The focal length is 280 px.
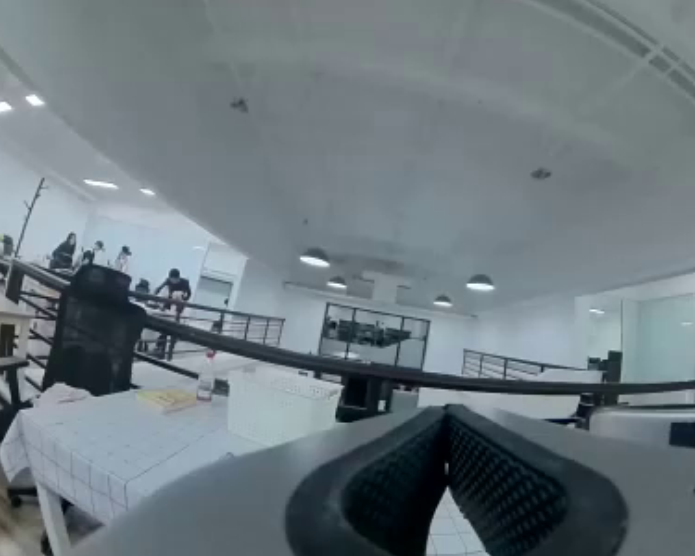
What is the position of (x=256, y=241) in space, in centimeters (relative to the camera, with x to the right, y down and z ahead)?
(-187.5, -72.0, 587.3)

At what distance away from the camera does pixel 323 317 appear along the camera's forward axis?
870.6 centimetres

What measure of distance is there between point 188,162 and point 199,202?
69.2 centimetres

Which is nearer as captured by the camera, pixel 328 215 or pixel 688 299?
pixel 688 299

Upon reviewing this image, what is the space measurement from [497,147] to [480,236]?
2.255 m

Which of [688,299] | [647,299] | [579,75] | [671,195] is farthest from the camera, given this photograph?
[647,299]

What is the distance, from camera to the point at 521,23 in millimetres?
1355

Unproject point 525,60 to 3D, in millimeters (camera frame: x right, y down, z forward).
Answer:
(1374, -1890, 1633)

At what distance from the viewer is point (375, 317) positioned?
836.3 cm

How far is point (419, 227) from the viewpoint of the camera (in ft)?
16.831

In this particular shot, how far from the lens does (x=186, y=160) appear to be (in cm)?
337.9

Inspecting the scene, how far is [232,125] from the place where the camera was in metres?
3.649

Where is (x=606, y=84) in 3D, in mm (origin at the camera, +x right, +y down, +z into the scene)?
(2141, -1758, 1406)

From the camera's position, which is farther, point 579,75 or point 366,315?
point 366,315

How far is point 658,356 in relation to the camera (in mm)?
2607

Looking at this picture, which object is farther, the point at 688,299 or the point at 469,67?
the point at 688,299

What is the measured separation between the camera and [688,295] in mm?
2218

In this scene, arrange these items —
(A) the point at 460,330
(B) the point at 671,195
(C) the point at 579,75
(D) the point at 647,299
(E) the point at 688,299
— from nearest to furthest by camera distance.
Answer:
(C) the point at 579,75
(B) the point at 671,195
(E) the point at 688,299
(D) the point at 647,299
(A) the point at 460,330

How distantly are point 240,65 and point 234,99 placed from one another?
724 mm

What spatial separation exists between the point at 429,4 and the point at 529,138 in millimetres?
1778

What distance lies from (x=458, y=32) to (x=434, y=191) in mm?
2478

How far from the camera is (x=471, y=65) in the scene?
1.922 meters

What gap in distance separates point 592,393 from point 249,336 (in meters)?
6.988
